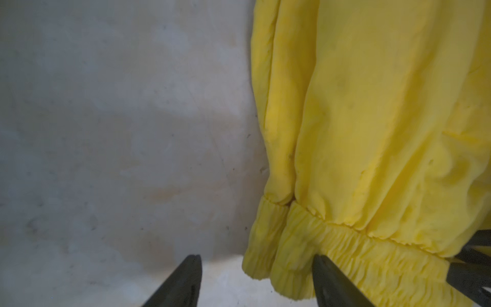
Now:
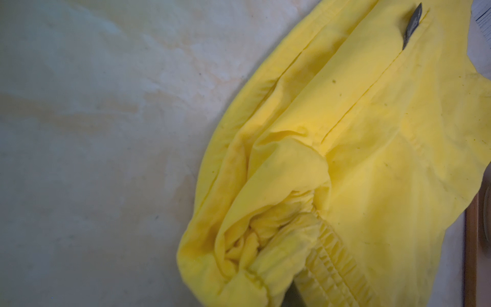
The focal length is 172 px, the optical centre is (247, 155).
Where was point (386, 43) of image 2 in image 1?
out of view
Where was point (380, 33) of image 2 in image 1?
out of view
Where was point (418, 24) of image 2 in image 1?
out of view
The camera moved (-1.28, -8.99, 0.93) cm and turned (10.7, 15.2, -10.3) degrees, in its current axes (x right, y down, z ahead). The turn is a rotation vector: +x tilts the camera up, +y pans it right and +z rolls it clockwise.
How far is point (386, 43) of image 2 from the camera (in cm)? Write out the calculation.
Match in image 1: out of view, so can't triangulate
Depth ~ 13.0 cm
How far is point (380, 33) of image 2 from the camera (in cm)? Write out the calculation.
Match in image 1: out of view, so can't triangulate
Depth ~ 12.8 cm
